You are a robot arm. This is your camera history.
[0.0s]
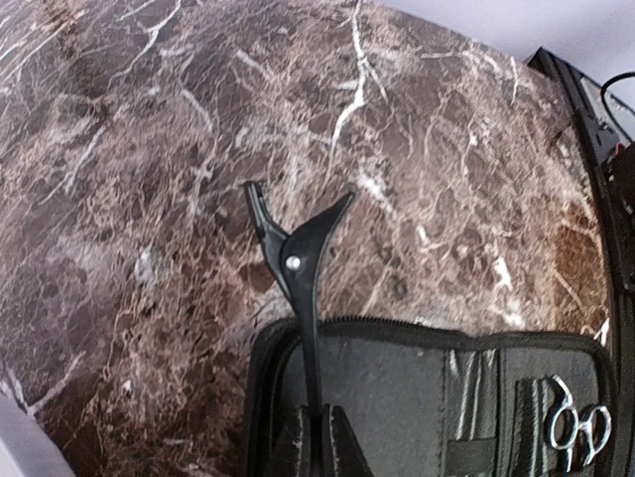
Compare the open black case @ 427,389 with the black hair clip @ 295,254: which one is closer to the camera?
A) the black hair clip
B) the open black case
A
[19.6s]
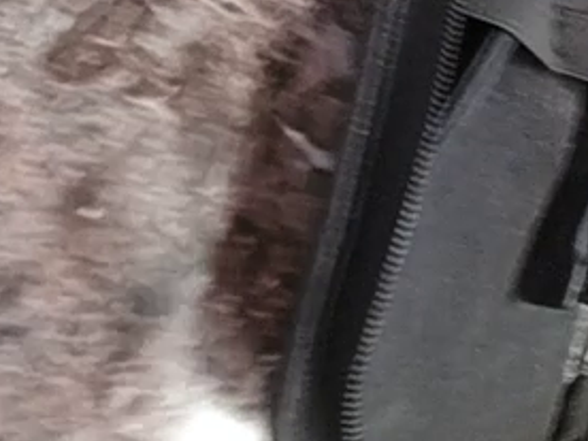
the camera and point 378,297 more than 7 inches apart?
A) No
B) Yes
A
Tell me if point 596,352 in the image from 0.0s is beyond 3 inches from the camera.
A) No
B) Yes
B
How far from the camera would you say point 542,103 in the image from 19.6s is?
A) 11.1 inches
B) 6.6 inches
B
